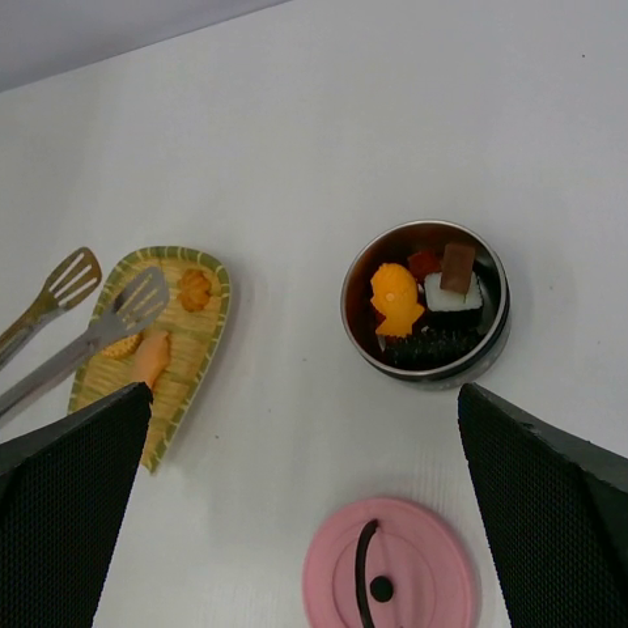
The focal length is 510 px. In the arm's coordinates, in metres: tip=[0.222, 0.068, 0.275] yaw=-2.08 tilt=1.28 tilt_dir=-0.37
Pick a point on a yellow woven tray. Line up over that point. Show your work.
Yellow woven tray: at (195, 330)
Where the gripper would land: (450, 469)
Error right in the image ≈ -0.231 m
Error up in the image ≈ 0.138 m
Image right, in the arm's axes = (cos(yaw), sin(yaw)) = (cos(-2.08), sin(-2.08)) = (-0.487, -0.873)
Image up, in the arm's axes = (-sin(yaw), cos(yaw)) = (0.873, -0.487)
Move = error right × image right + error up × image up = -0.231 × (-0.487, -0.873) + 0.138 × (0.873, -0.487) = (0.233, 0.134) m
Target = tip + move = (0.222, 0.068) + (0.233, 0.134) = (0.455, 0.202) m
Distance to move = √(0.233² + 0.134²) = 0.269 m
Lined up already (within 0.02 m)? 0.269 ≥ 0.02, so no
